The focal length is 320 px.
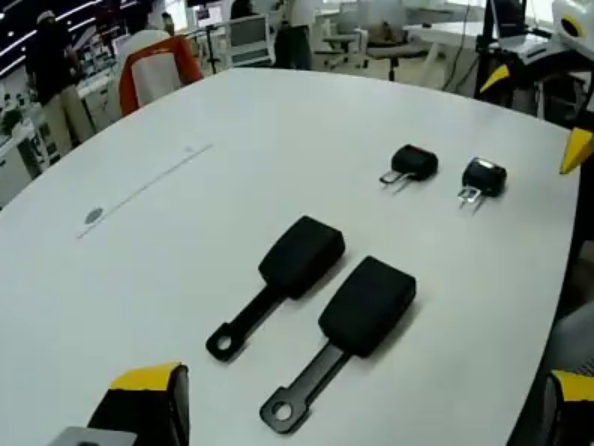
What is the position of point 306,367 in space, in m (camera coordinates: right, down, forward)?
(0.004, 0.106, 0.220)

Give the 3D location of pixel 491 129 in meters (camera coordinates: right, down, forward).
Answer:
(0.268, -0.134, 0.373)

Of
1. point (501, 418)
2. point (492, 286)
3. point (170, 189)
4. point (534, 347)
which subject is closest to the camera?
point (501, 418)

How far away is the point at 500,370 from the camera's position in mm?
178

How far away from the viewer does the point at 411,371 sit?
20.0 cm

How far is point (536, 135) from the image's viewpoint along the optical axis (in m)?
0.34

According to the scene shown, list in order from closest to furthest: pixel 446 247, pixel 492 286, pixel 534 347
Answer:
pixel 534 347 < pixel 492 286 < pixel 446 247

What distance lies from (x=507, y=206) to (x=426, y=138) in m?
0.15

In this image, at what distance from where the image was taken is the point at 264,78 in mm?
674

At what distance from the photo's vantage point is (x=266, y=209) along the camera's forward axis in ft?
1.17

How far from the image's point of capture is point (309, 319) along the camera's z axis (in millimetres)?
251

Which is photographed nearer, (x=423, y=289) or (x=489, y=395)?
(x=489, y=395)

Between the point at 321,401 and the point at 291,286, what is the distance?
0.320ft

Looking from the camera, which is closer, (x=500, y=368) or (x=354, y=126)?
(x=500, y=368)

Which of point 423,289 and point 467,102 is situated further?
point 467,102

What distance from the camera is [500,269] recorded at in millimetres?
233

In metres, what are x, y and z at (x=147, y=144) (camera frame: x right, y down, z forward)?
(-0.305, -0.151, 0.576)

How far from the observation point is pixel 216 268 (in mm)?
313

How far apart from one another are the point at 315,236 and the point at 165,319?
167 millimetres

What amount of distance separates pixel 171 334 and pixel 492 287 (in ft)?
0.94

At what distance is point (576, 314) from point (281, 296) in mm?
258

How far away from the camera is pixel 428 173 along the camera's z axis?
0.33m
